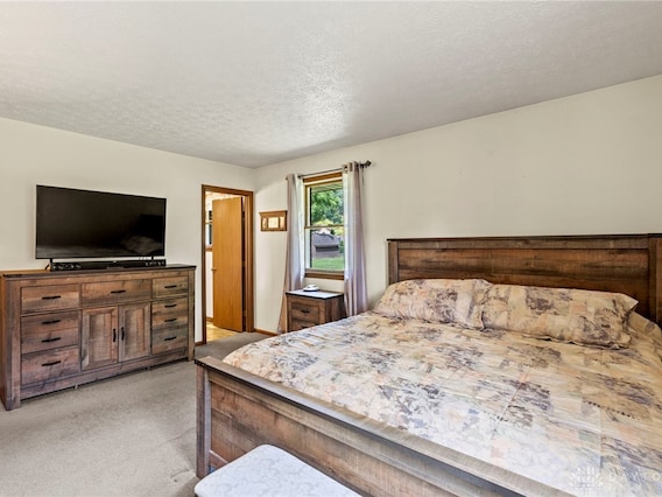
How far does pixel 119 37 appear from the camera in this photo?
1.91 metres

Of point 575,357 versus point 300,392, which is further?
point 575,357

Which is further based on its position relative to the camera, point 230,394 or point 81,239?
point 81,239

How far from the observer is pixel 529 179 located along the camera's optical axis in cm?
300

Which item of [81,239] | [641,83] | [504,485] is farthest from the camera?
[81,239]

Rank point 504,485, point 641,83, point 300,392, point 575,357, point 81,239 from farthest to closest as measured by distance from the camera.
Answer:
point 81,239 → point 641,83 → point 575,357 → point 300,392 → point 504,485

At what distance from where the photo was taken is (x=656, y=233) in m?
2.43

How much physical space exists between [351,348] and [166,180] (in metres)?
3.46

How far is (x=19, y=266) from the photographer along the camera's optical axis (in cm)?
326

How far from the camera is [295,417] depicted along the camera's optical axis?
1.50 m

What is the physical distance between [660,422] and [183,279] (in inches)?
153

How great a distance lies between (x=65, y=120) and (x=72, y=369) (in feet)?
7.47

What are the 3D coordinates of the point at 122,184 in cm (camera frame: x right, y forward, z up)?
(-238, 394, 73)

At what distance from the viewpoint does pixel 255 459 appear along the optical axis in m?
1.36

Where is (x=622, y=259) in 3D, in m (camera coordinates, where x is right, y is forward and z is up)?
(2.10, 2.54, -0.08)

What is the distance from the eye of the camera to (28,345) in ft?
9.37

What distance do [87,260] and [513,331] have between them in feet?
13.4

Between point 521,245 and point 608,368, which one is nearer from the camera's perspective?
point 608,368

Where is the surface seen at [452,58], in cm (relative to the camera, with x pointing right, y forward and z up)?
(76, 220, 119)

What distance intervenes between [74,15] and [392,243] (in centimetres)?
302

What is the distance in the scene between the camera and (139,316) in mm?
3536

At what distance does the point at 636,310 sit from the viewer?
2.50 metres

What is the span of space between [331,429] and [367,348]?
0.75m
